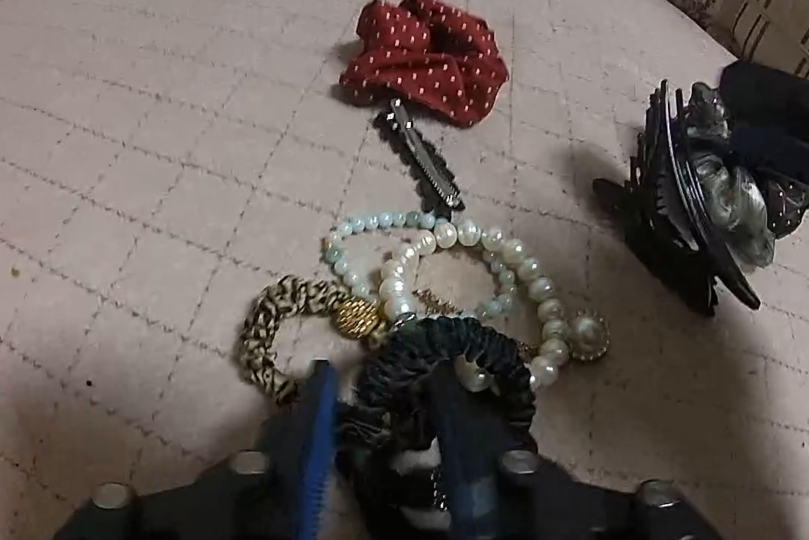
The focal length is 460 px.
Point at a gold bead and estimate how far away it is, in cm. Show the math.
Position in the image: (353, 318)
Opposite edges: (333, 309), (375, 327)
Size in the image = √((375 − 333)² + (327 − 309)²) = 46 px
True size ≈ 1.4 cm
Distance = focal length × true size / size in the image = 460 × 1.4 / 46 = 14.0 cm
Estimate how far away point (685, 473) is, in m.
0.128
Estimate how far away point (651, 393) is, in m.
0.146
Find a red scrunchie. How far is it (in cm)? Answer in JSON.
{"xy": [428, 51], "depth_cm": 20.7}
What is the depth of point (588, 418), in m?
0.138
